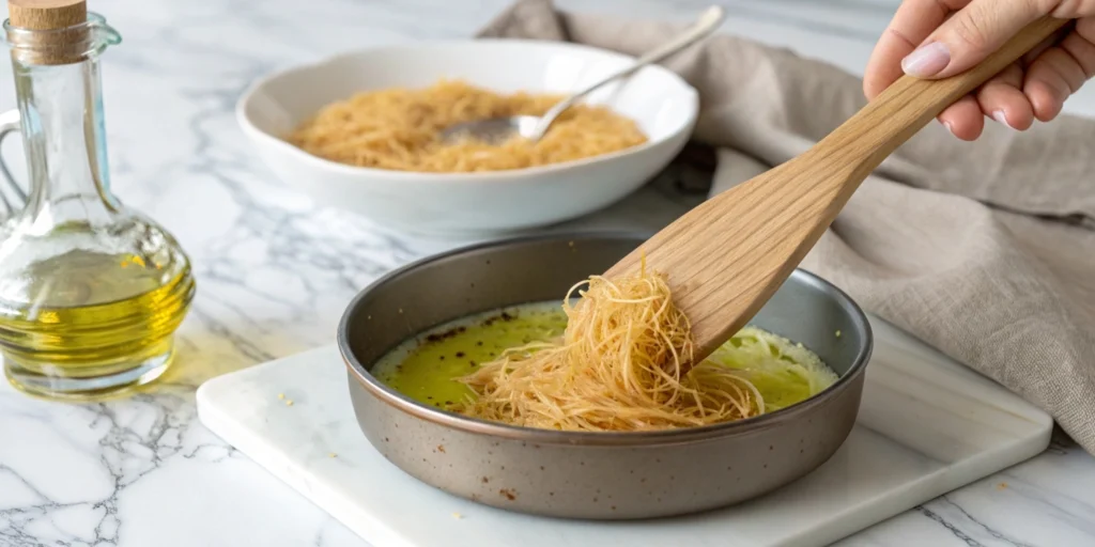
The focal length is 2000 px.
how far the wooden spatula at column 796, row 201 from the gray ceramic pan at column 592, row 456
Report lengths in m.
0.149 meters

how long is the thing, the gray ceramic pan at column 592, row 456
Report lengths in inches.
7.3 inches

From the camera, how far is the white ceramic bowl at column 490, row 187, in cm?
95.6 centimeters

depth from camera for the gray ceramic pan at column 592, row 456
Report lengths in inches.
27.9 inches

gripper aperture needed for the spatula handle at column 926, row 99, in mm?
20 millimeters

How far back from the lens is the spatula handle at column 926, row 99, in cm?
81.3 centimeters

